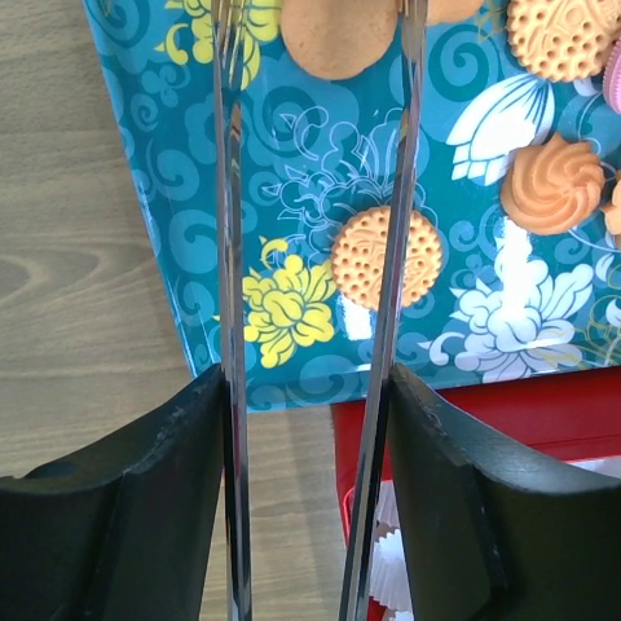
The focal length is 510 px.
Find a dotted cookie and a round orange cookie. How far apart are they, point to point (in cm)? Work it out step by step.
Dotted cookie: pixel (562, 39), depth ≈ 18.2 cm
Round orange cookie: pixel (554, 184), depth ≈ 20.3 cm
Difference across the image ≈ 4.8 cm
Depth difference = 20.3 - 18.2 = 2.1 cm
Straight-line distance = sqrt(difference across the image^2 + depth difference^2) = sqrt(4.8^2 + 2.1^2) = 5.2 cm
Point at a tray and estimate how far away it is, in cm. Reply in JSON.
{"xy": [522, 304], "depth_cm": 23.9}
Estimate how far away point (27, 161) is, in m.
0.220
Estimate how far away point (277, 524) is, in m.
0.300
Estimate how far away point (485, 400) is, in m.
0.232
